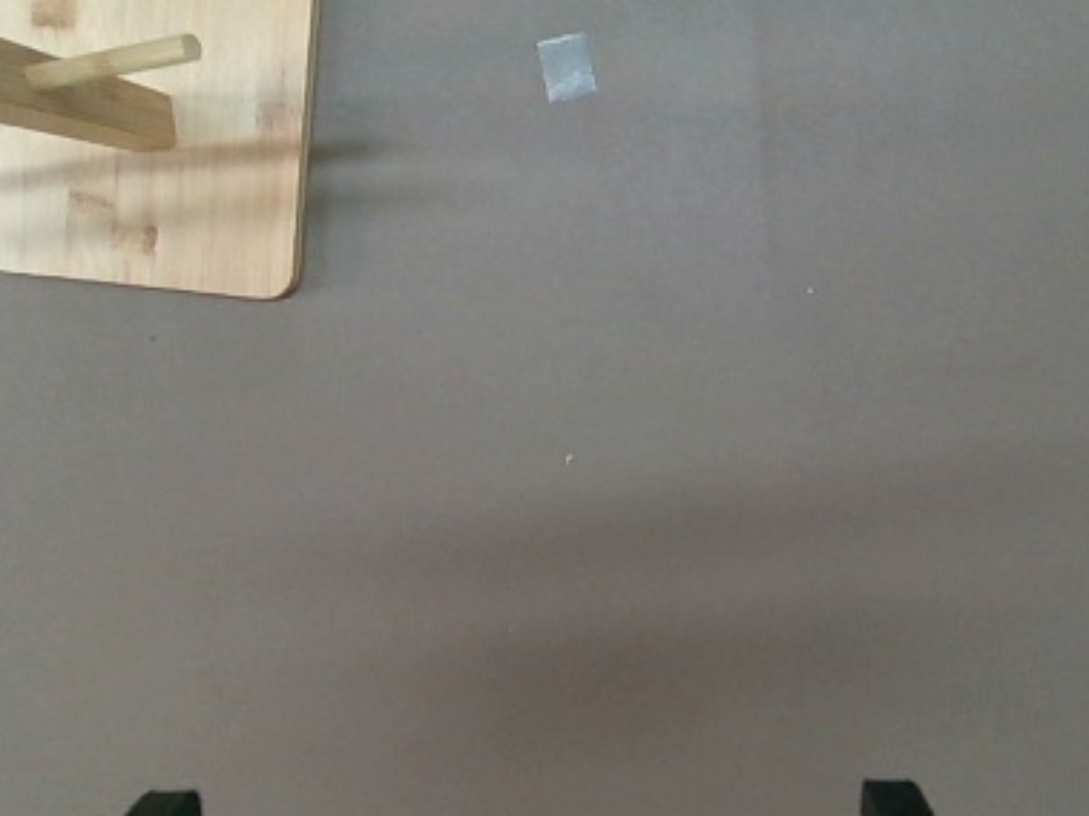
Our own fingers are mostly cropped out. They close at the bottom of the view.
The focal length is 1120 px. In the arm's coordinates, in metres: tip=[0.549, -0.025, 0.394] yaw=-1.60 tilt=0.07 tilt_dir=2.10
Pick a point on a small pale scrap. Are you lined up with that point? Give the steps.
Small pale scrap: at (564, 61)
Spot straight below the gripper: (638, 414)
Gap right in the image ≈ -0.033 m
Gap up in the image ≈ 0.175 m
Image right, in the arm's axes = (cos(yaw), sin(yaw)) = (cos(-1.60), sin(-1.60)) = (-0.029, -1.000)
Image up, in the arm's axes = (-sin(yaw), cos(yaw)) = (1.000, -0.029)
Move = gap right × image right + gap up × image up = -0.033 × (-0.029, -1.000) + 0.175 × (1.000, -0.029) = (0.176, 0.028) m
Target = tip + move = (0.549, -0.025) + (0.176, 0.028) = (0.725, 0.003) m
Length of the move = √(0.176² + 0.028²) = 0.178 m
Lined up (within 0.02 m)? 0.178 ≥ 0.02, so no
